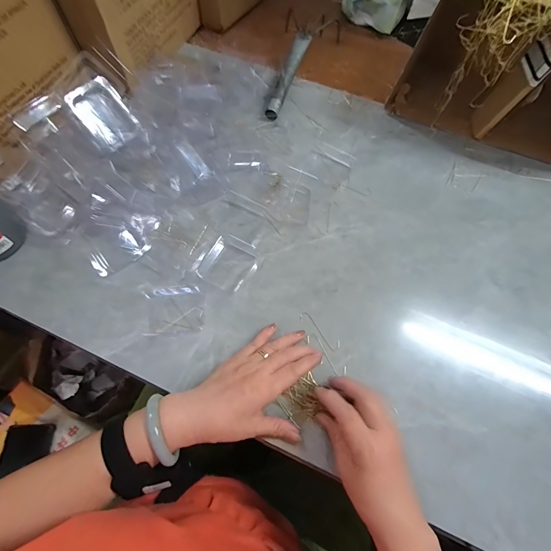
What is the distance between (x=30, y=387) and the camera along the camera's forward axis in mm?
600

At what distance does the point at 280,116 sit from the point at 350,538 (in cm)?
67.2

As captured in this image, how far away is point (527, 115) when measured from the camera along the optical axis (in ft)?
1.764

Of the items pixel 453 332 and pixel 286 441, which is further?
pixel 453 332

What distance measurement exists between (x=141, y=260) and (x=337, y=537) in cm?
47.6

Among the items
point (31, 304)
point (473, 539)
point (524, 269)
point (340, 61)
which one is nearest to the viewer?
point (473, 539)

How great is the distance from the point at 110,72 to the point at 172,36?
0.633 ft

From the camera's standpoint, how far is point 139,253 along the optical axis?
424 mm

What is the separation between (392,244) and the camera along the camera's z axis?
1.501 ft

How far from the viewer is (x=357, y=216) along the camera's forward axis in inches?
18.77

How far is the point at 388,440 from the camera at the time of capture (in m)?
0.294

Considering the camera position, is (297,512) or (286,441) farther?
(297,512)

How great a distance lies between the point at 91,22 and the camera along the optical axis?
0.464 m

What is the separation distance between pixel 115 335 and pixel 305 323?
23.5 cm

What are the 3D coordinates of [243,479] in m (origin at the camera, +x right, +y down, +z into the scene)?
(-0.052, 0.333, 0.510)

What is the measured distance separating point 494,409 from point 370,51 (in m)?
0.731

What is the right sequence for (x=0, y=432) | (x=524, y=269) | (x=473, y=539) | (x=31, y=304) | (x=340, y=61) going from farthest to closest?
(x=340, y=61) > (x=0, y=432) > (x=524, y=269) > (x=31, y=304) > (x=473, y=539)

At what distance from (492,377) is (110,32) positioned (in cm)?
72.5

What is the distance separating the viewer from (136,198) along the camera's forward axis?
1.467 feet

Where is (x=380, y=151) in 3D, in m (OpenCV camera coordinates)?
(0.181, -0.213, 0.536)

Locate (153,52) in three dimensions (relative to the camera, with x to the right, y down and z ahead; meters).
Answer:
(-0.224, -0.411, 0.575)

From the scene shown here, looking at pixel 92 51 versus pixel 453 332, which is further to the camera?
pixel 92 51

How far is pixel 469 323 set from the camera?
16.28 inches
